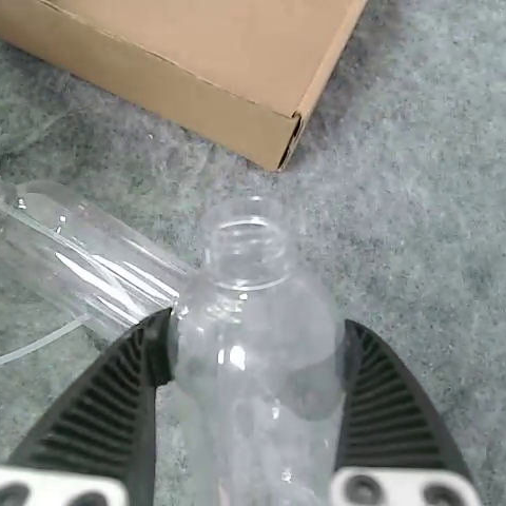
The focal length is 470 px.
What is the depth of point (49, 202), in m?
0.213
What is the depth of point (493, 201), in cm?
25.1
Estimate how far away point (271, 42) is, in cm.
24.3
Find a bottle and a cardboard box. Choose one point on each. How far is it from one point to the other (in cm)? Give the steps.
Bottle: pixel (93, 268), depth ≈ 20.7 cm
Cardboard box: pixel (236, 71), depth ≈ 24.1 cm
Gap in the image plane ≈ 11.6 cm
Depth gap = 24.1 − 20.7 = 3.4 cm
Distance = √(gap in the image plane² + depth gap²) = √(11.6² + 3.4²) = 12.1 cm
